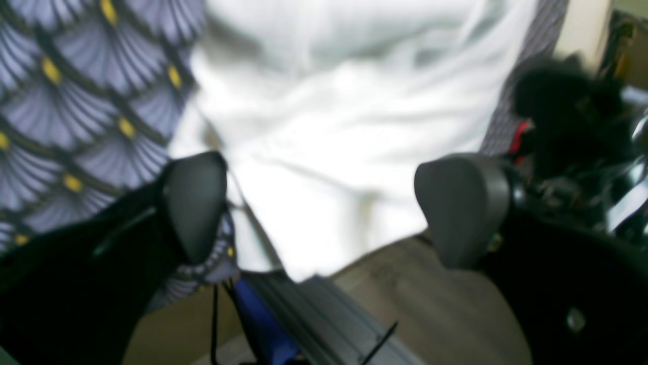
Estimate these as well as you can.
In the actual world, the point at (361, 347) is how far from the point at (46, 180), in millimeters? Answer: 278mm
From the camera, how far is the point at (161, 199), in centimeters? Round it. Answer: 7cm
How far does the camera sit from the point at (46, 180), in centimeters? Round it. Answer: 10cm
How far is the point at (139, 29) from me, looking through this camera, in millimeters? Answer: 105mm
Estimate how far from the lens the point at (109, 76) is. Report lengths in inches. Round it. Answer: 4in
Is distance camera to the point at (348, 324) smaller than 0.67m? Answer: Yes
